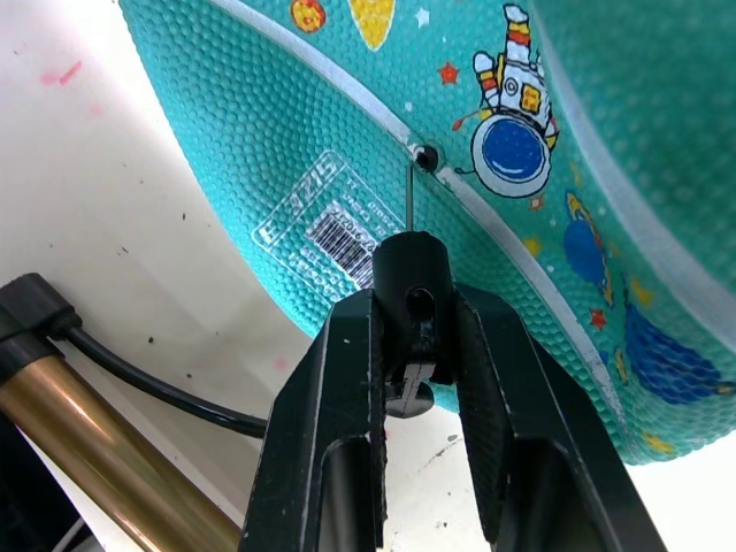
Estimate the real-world distance between the spot at column 140, row 45 and the spot at column 31, row 160. Use centimeters. Return JSON.
Answer:
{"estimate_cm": 15.9}
Need depth of the spot at column 140, row 45 from the camera. Use centimeters. Return JSON.
Answer:
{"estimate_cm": 10.7}
Of the spot at column 293, row 110 and the spot at column 51, row 235, which lies nearer to the camera? Return JSON.
Answer:
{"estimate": "spot at column 293, row 110"}
Tell me if the spot at column 31, row 160 is farther away than the spot at column 637, row 301. Return JSON.
Answer:
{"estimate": true}
Tell me the distance between the camera and the spot at column 577, row 304. Use centimeters. Return JSON.
Answer:
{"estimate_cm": 9.8}
Work out how far the spot at column 577, row 304 is from the spot at column 22, row 154. Use centimeters. Return JSON.
Answer:
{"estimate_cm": 25.9}
what is distance between the spot at column 293, row 110 and the spot at column 637, row 301
Use centimeters. Return JSON.
Answer:
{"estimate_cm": 9.0}
